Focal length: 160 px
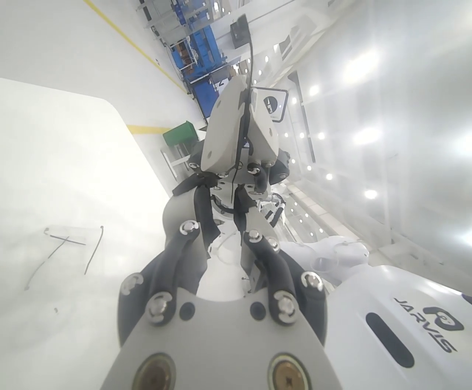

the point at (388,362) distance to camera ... 24 cm
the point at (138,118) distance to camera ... 208 cm
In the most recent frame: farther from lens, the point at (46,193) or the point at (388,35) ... the point at (388,35)
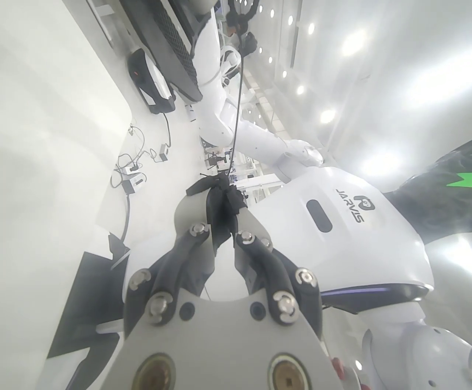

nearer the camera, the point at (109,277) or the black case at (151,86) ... the point at (109,277)
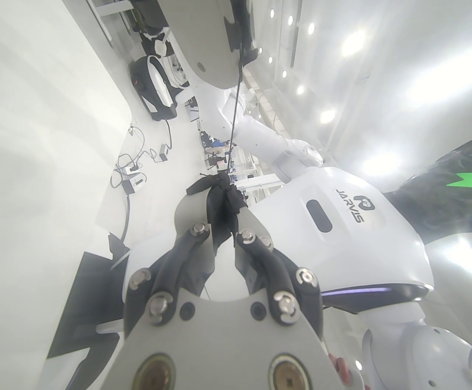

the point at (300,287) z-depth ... 7 cm
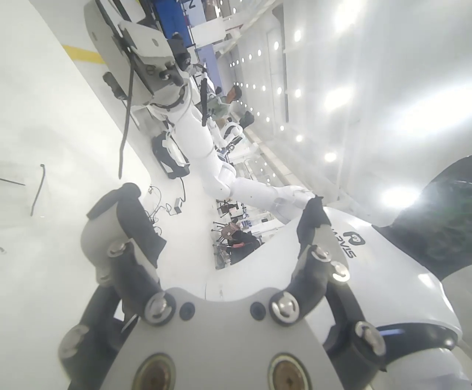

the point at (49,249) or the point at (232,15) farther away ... the point at (232,15)
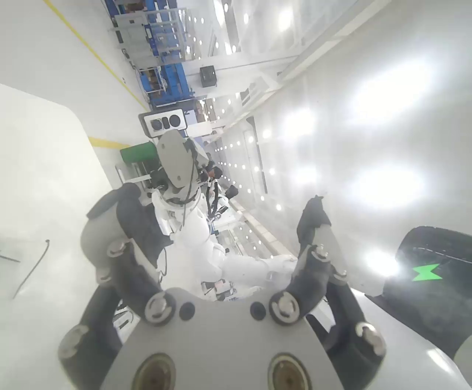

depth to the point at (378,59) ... 290 cm
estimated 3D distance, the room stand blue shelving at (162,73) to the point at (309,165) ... 532 cm
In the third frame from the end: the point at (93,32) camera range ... 149 cm
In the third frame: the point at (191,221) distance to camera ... 10 cm
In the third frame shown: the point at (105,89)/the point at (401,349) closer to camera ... the point at (401,349)
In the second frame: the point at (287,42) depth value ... 515 cm
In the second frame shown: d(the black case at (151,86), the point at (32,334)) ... 245 cm
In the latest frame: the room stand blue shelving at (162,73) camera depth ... 517 cm
